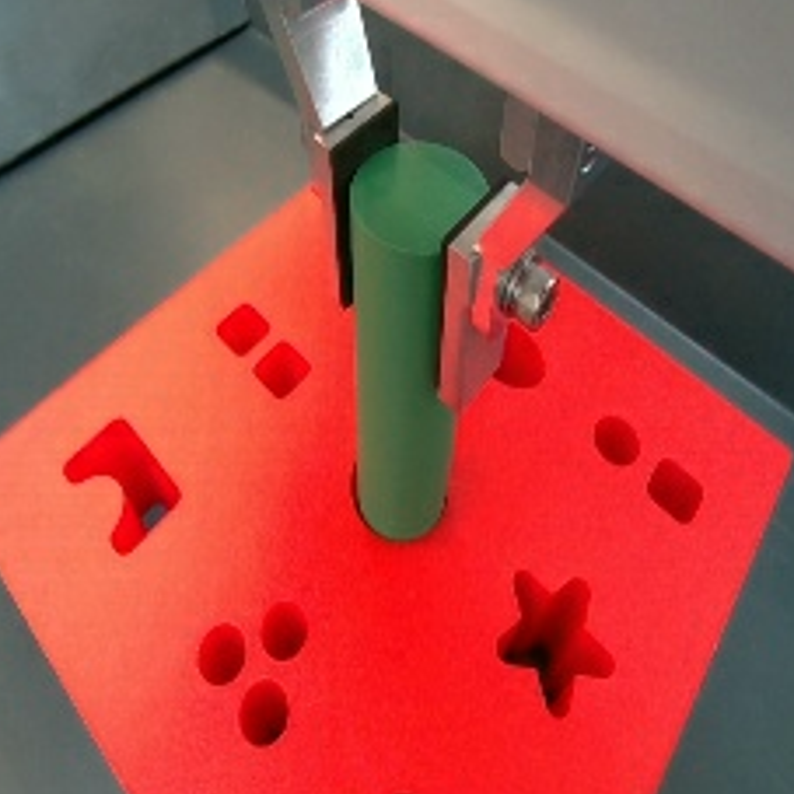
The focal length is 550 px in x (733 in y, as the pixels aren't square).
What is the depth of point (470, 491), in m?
0.201
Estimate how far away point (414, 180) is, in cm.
12.8
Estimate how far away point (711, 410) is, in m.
0.221
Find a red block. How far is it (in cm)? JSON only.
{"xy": [274, 683], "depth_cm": 17.0}
